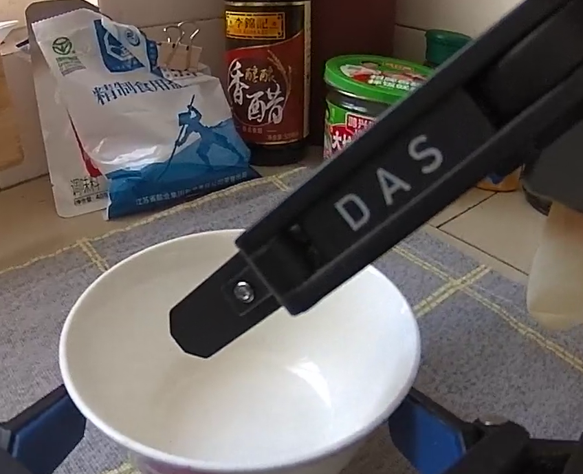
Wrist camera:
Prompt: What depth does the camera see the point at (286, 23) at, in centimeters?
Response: 35.1

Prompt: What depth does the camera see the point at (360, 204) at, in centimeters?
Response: 8.6

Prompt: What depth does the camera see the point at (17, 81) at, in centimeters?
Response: 34.3

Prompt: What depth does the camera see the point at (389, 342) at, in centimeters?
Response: 15.4

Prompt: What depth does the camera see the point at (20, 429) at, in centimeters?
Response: 9.5

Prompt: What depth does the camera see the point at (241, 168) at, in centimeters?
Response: 35.8

